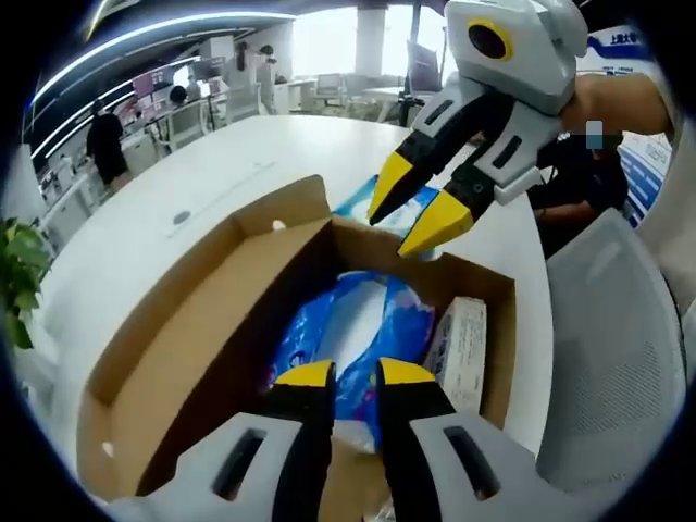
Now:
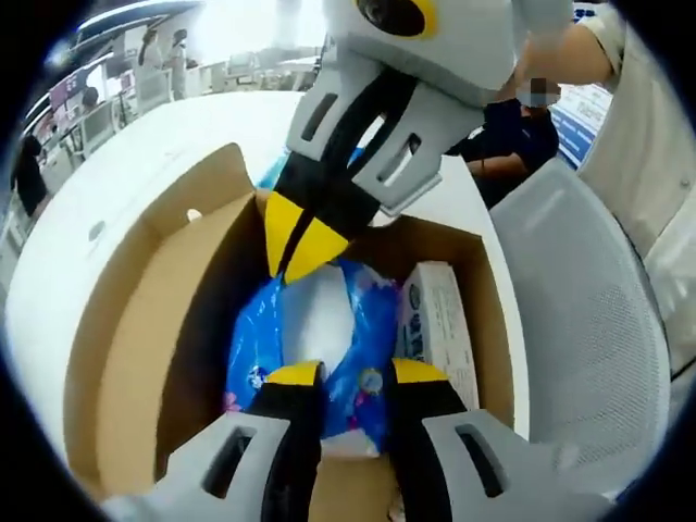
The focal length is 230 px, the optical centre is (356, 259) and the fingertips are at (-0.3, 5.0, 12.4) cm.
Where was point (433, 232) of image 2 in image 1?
[473, 271]
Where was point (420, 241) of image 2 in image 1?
[460, 277]
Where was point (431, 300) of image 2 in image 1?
[457, 329]
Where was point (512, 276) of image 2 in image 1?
[556, 331]
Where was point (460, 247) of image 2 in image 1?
[494, 286]
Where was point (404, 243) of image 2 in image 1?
[446, 276]
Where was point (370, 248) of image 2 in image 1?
[418, 277]
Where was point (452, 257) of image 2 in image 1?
[487, 295]
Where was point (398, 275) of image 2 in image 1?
[438, 305]
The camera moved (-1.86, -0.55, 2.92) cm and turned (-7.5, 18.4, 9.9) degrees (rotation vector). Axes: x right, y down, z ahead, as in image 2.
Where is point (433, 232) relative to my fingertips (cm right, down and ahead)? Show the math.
Match in image 1: (473, 271)
Lens distortion: too large to triangulate
Estimated depth ≈ 13.9 cm
Right of the camera ≈ 4.8 cm
Down from the camera ≈ -1.7 cm
From the fingertips = (right, down, depth) − fingertips = (4.8, -1.7, 13.9) − (-0.3, 5.0, 12.4) = (5.1, -6.7, 1.5) cm
Between the fingers? no
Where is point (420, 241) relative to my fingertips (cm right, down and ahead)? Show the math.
Match in image 1: (460, 277)
Lens distortion: too large to triangulate
Estimated depth ≈ 14.5 cm
Right of the camera = (x − centre x) × depth ÷ focal length = (420 − 356) × 14.5 ÷ 230 = 4.0 cm
Down from the camera = (y − centre y) × depth ÷ focal length = (241 − 259) × 14.5 ÷ 230 = -1.1 cm
From the fingertips = (right, down, depth) − fingertips = (4.0, -1.1, 14.5) − (-0.3, 5.0, 12.4) = (4.3, -6.1, 2.1) cm
Between the fingers? no
